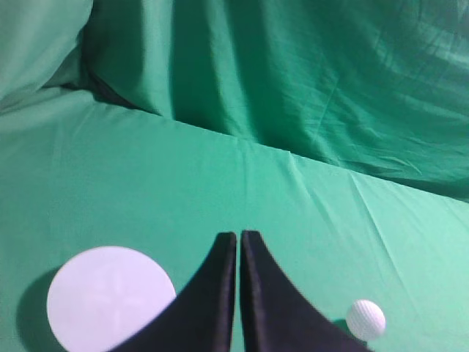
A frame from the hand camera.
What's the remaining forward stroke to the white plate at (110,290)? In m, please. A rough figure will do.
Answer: The white plate at (110,290) is 0.18 meters ahead.
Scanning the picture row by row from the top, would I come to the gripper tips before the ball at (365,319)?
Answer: Yes.
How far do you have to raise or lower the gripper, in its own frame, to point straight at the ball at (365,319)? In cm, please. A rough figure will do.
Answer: The up/down offset of the ball at (365,319) from the tool axis, in the gripper frame, is 21 centimeters down.
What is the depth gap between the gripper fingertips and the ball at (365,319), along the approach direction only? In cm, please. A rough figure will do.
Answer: Roughly 19 centimeters ahead of the tips.
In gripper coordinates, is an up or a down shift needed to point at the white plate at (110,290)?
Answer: To aim directly at the white plate at (110,290), the end effector must shift, in its own frame, down.
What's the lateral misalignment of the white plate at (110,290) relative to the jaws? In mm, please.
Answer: 121 millimeters to the left, more or less.
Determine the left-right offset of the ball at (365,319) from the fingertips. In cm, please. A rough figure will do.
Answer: 13 centimeters to the right to line up with the ball at (365,319).
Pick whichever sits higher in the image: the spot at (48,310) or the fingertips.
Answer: In the image, the fingertips appear higher than the spot at (48,310).
